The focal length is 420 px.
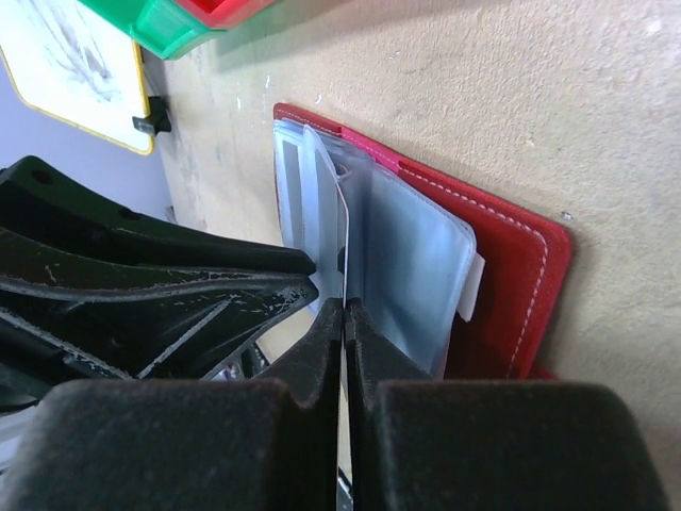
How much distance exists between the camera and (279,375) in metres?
0.080

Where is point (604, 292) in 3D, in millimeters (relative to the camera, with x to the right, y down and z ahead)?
(56, 7, 90)

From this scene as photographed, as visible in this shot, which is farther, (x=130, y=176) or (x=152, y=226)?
(x=130, y=176)

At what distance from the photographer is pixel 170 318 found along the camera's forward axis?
0.527 feet

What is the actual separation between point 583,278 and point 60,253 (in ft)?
0.520

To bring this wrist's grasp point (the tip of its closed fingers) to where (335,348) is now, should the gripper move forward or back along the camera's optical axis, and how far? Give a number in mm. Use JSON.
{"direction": "back", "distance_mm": 50}

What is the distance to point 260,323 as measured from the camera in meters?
0.175

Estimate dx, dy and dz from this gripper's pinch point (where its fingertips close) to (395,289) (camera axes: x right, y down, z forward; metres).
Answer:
(0.017, -0.007, -0.010)

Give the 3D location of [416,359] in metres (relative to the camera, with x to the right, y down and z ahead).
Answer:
(0.022, 0.031, 0.131)

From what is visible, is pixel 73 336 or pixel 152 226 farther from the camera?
pixel 152 226

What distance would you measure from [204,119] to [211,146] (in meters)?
0.022

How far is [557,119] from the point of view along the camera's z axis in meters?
0.089

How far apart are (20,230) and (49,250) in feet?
0.101

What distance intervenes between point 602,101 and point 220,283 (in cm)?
13.0

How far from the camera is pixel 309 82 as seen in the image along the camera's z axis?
17.7 centimetres

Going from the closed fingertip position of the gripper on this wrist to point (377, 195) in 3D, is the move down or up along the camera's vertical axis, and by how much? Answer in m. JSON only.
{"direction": "up", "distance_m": 0.038}

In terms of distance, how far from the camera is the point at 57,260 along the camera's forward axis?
139 mm

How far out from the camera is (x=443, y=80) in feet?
0.371

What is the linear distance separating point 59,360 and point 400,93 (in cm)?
15.4

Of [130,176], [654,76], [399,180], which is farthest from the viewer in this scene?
[130,176]

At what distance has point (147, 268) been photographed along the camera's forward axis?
0.153 m

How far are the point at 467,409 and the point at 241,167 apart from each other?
0.933 feet

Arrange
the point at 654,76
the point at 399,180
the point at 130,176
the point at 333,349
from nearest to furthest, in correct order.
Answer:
the point at 654,76 → the point at 333,349 → the point at 399,180 → the point at 130,176

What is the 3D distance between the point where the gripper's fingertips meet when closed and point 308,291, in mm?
30

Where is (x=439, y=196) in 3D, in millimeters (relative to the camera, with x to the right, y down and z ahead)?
(27, -19, 123)

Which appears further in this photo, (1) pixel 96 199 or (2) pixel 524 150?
(1) pixel 96 199

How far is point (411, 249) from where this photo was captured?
12.6 centimetres
